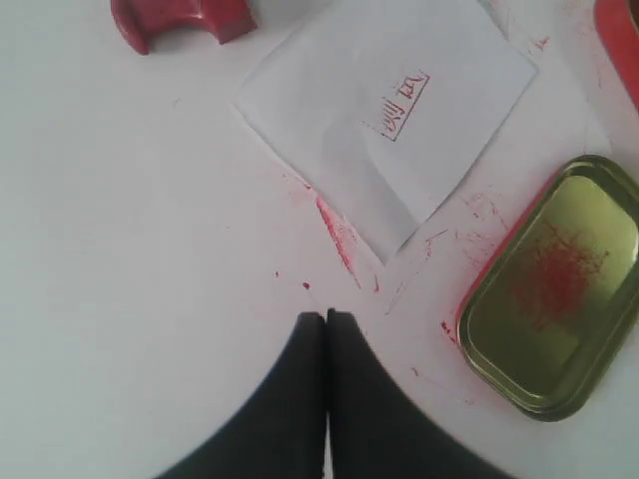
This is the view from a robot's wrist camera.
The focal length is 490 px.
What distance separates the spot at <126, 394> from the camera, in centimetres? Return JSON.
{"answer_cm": 21.2}
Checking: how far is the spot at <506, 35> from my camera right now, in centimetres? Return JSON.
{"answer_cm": 26.5}
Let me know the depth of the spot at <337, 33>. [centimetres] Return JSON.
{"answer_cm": 24.1}
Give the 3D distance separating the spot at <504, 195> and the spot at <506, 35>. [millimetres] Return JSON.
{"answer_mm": 86}
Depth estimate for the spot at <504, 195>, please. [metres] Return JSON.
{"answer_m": 0.259}
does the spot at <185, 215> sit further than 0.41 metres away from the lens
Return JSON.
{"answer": false}
